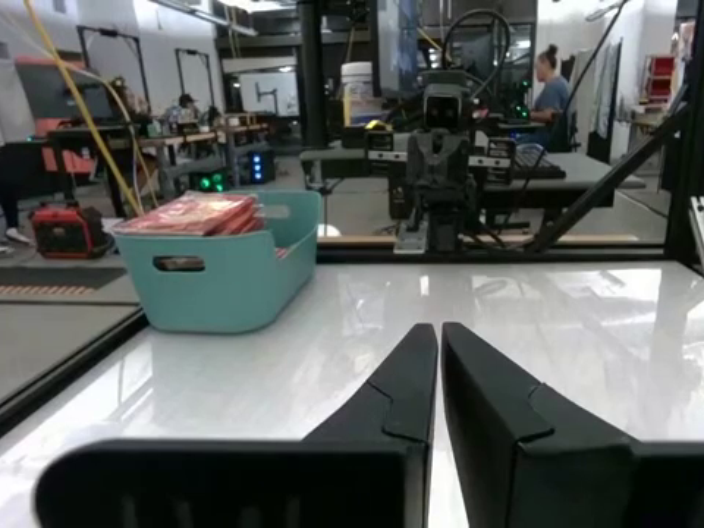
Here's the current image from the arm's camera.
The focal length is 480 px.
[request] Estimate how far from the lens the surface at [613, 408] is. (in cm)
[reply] 37.4 cm.
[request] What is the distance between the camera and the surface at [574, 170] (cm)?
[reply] 112.8 cm.
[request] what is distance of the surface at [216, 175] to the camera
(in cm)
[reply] 461.1 cm.
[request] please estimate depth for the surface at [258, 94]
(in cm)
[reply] 471.1 cm.
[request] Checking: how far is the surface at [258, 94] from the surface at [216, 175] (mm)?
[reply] 894 mm.
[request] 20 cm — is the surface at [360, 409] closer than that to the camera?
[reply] Yep.
